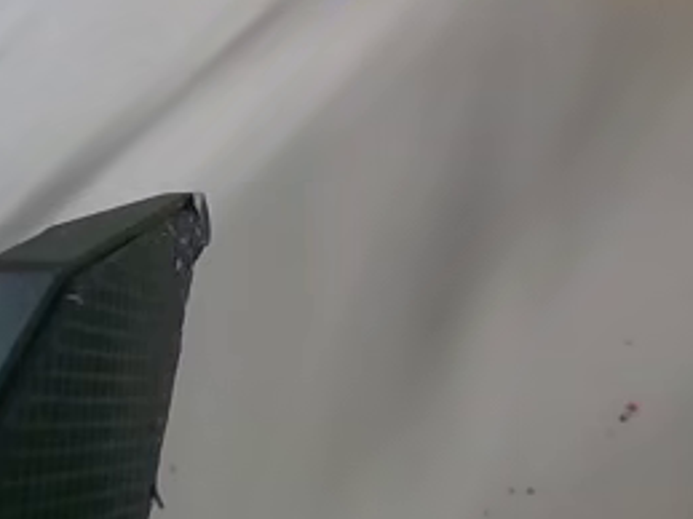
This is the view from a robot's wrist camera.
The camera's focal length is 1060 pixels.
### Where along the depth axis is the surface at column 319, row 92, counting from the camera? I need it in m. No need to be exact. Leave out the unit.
0.39

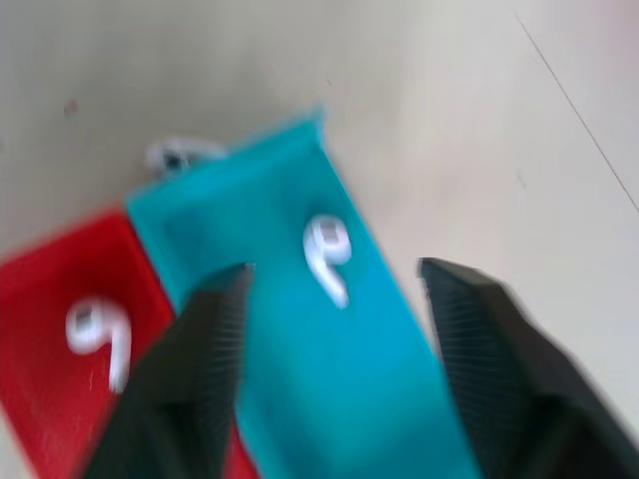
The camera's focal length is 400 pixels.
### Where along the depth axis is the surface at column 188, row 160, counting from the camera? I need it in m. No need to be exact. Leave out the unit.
0.16

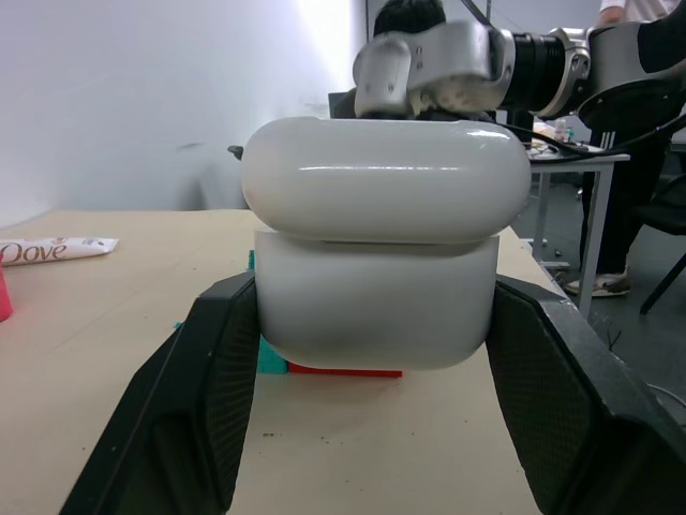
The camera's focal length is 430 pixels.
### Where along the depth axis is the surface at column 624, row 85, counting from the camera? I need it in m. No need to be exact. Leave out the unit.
0.29

